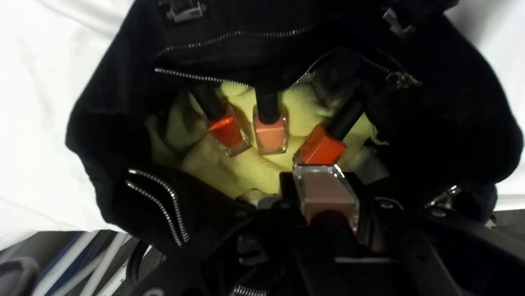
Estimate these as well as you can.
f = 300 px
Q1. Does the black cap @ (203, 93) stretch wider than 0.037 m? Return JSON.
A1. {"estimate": false}

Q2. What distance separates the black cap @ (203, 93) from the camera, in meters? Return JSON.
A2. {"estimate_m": 0.232}

